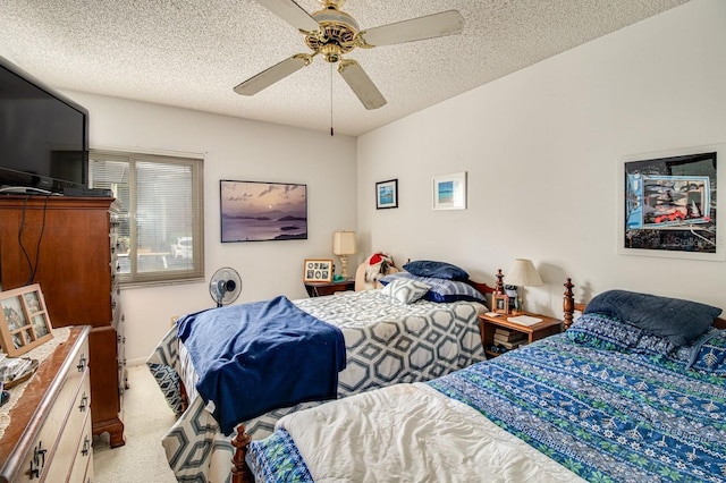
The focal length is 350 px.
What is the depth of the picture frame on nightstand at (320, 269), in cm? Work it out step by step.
Edges: (303, 271), (333, 272)
True span ≈ 38.2 cm
Span in the image = sqrt((333 - 303)^2 + (272 - 271)^2) = 30 px
Distance = focal length * true span / span in the image = 350 * 38.2 / 30 = 445.7 cm
